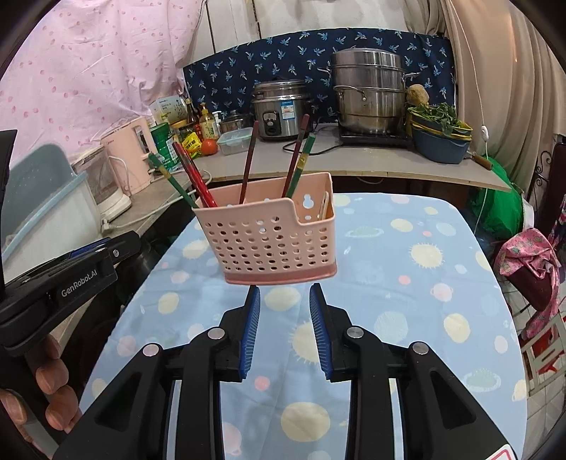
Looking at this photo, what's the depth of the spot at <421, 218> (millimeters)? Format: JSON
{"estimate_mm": 404}
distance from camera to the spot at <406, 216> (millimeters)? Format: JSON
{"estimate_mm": 417}
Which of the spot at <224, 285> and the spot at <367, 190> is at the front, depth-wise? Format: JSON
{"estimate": "spot at <224, 285>"}
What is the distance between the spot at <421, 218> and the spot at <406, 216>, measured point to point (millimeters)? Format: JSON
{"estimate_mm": 34}
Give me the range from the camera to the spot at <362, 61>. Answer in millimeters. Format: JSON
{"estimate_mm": 506}
